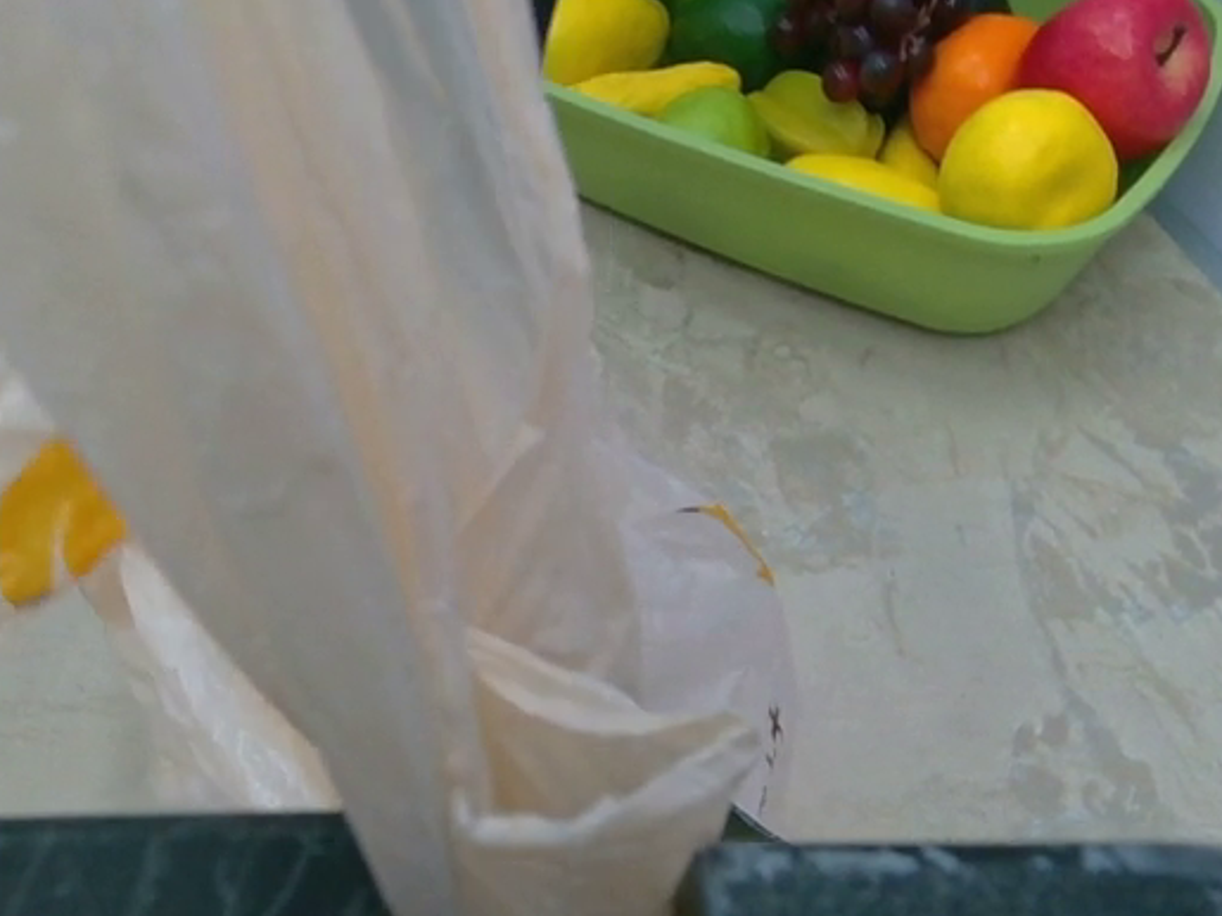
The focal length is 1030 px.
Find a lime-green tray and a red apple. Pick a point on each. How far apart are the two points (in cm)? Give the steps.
Lime-green tray: pixel (947, 274), depth ≈ 45.4 cm
Red apple: pixel (1121, 48), depth ≈ 43.5 cm
Gap in the image plane ≈ 11.5 cm
Depth gap = 45.4 − 43.5 = 1.9 cm
Straight-line distance = √(gap in the image plane² + depth gap²) = √(11.5² + 1.9²) = 11.7 cm
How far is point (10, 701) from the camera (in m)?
0.401
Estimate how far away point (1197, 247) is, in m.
0.543
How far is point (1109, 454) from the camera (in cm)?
45.3
